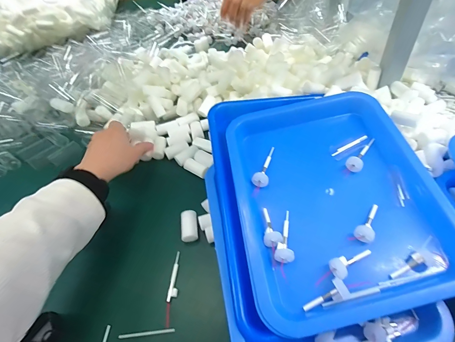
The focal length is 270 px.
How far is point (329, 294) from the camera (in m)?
0.260
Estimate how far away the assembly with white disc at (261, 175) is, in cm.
35.6
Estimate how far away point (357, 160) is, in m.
0.348
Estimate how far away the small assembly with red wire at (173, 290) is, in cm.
32.3
